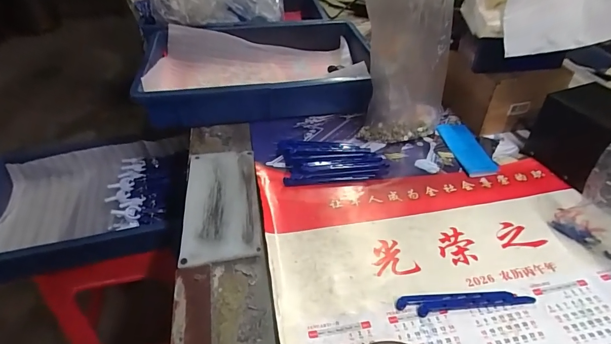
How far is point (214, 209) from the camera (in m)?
0.478
